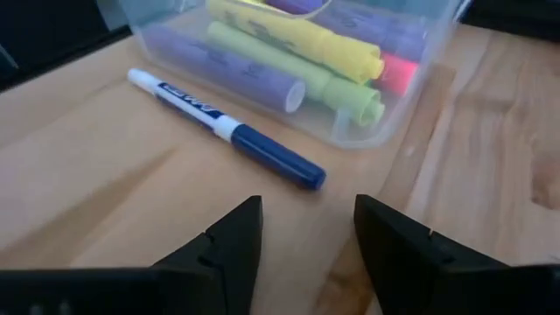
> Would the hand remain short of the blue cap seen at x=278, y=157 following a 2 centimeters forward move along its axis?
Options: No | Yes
No
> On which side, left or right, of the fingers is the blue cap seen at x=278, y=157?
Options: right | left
left
